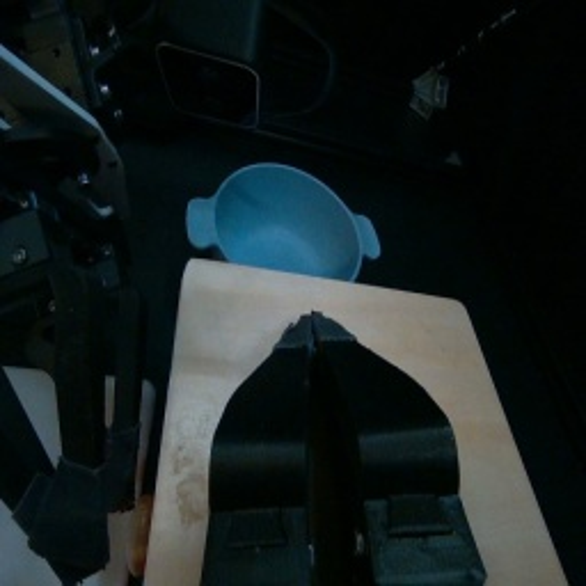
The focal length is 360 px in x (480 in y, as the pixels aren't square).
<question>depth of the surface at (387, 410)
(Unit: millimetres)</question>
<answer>81 mm</answer>
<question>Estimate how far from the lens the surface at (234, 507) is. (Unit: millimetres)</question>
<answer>72 mm</answer>
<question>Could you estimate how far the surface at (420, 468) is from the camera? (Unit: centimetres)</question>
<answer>7.1 cm</answer>
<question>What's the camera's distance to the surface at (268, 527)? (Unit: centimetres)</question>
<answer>7.0 cm</answer>
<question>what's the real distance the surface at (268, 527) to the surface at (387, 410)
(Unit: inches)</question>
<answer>1.3 in</answer>
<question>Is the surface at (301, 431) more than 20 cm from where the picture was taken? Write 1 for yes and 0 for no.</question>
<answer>0</answer>
